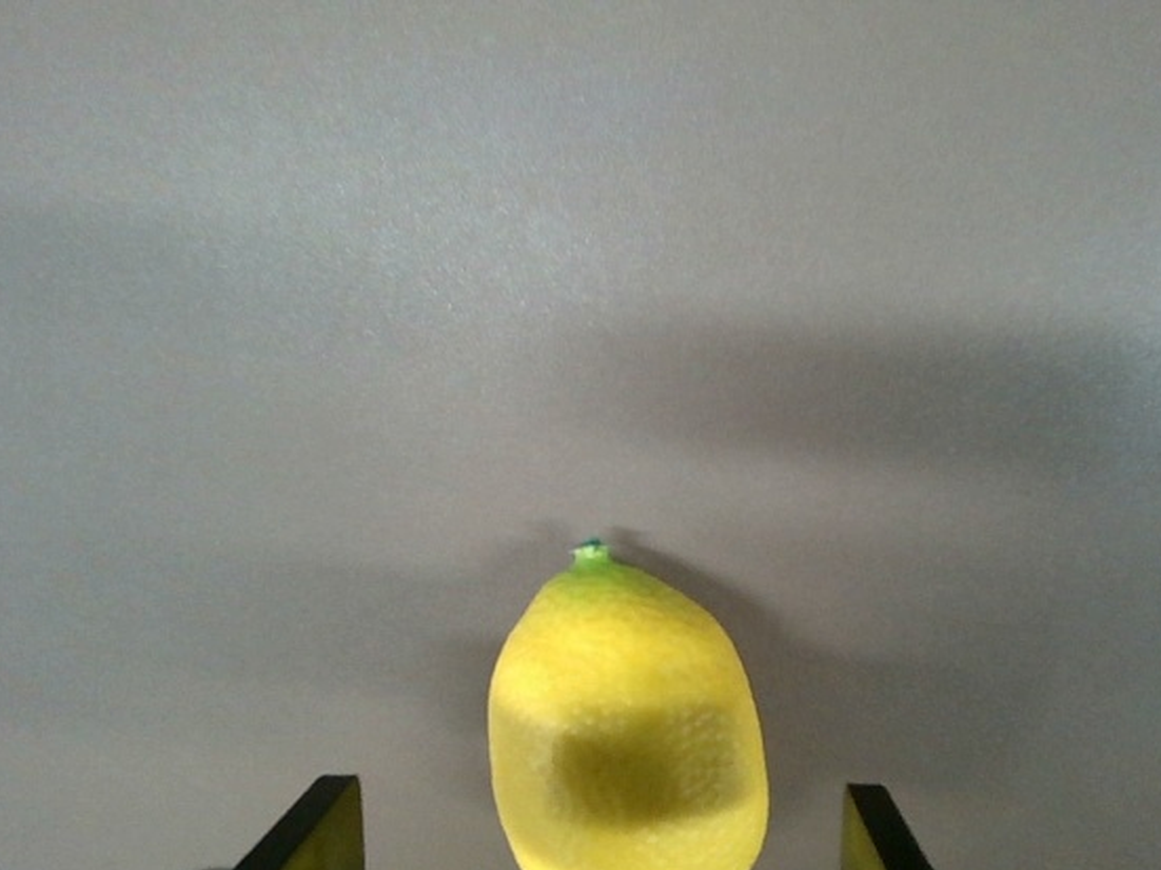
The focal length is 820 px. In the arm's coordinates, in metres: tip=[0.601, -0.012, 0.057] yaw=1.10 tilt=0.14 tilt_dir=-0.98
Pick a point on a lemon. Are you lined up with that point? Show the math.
Lemon: pixel (628, 763)
Spot straight below the gripper: (604, 823)
Gap right in the picture ≈ 0.005 m
Gap up in the picture ≈ 0.013 m
Picture right, in the arm's axes = (cos(yaw), sin(yaw)) = (cos(1.10), sin(1.10)) = (0.454, 0.891)
Picture up, in the arm's axes = (-sin(yaw), cos(yaw)) = (-0.891, 0.454)
Move = gap right × picture right + gap up × picture up = 0.005 × (0.454, 0.891) + 0.013 × (-0.891, 0.454) = (-0.009, 0.010) m
Goal = tip + move = (0.601, -0.012) + (-0.009, 0.010) = (0.592, -0.002) m
Distance to move = √((-0.009)² + 0.010²) = 0.013 m
Lined up (within 0.02 m)? 0.013 < 0.02, so yes
